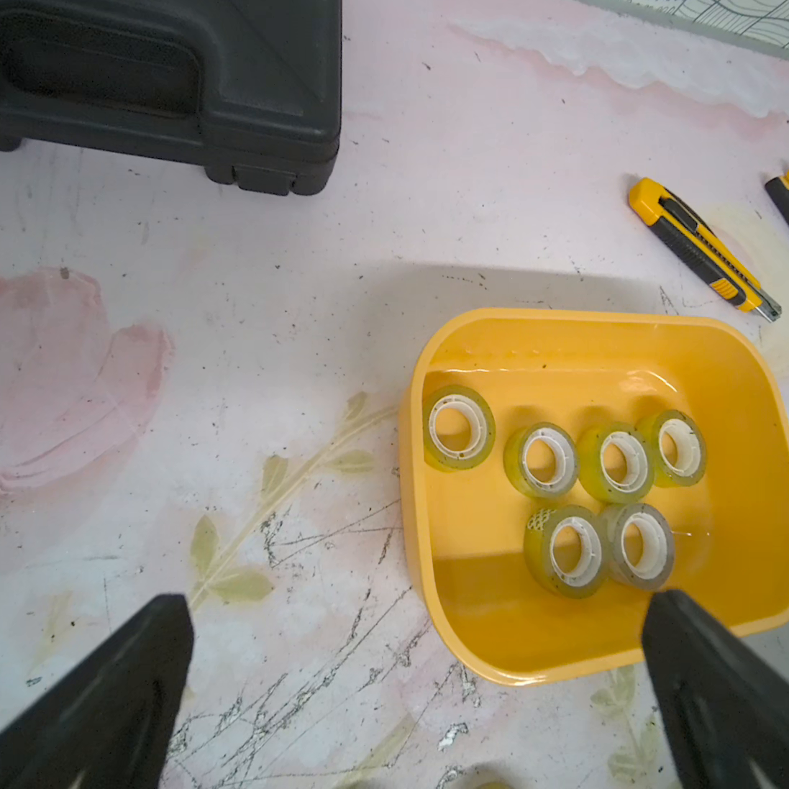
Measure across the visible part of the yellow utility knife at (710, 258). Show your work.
Physical size ≈ 15.7 cm
Opposite edges: (636, 184), (772, 320)
Apparent size = √((772 − 636)² + (320 − 184)²) = 192 px
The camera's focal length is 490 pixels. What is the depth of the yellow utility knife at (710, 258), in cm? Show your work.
Distance from the camera = focal length × physical size ÷ apparent size = 490 × 15.7 ÷ 192 = 40.1 cm
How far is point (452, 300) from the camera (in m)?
0.321
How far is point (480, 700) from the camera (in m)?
0.262
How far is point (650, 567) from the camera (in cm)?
29.5
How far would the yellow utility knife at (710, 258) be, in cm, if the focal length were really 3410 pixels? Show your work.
Distance from the camera = focal length × physical size ÷ apparent size = 3410 × 15.7 ÷ 192 = 278.8 cm
